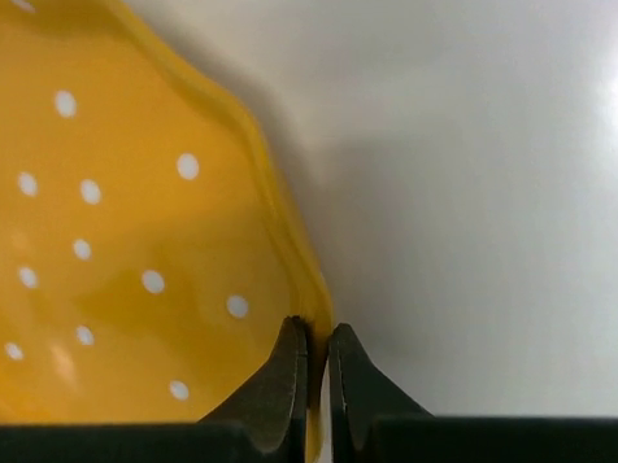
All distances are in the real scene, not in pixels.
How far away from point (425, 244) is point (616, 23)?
0.217 feet

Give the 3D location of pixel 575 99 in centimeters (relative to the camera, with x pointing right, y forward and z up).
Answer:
(6.1, 11.5, 3.0)

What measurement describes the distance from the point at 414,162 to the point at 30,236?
0.450ft

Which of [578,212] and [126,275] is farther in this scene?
[126,275]

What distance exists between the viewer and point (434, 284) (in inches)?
5.50

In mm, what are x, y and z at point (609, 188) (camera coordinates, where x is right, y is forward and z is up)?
(71, 117, 10)

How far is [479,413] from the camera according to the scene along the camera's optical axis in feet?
0.474

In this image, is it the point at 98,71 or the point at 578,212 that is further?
the point at 98,71

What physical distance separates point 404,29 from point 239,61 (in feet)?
0.152

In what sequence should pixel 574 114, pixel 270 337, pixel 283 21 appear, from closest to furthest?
1. pixel 574 114
2. pixel 283 21
3. pixel 270 337

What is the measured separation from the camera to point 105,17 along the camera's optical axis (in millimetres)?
147

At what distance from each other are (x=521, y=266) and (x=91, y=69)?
135mm

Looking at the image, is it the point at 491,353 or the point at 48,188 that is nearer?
the point at 491,353

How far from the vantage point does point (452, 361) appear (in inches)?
5.64

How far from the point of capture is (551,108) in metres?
0.118

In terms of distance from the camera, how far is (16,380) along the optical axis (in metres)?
0.205

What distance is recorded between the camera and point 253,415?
0.080 metres

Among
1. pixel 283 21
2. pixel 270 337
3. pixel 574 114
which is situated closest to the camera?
pixel 574 114

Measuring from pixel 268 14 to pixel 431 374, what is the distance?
110 mm

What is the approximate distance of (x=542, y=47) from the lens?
115mm

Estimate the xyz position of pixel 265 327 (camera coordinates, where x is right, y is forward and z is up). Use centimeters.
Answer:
(-1.3, 15.8, -3.0)

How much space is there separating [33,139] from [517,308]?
0.523 feet

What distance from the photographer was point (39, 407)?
0.204 m
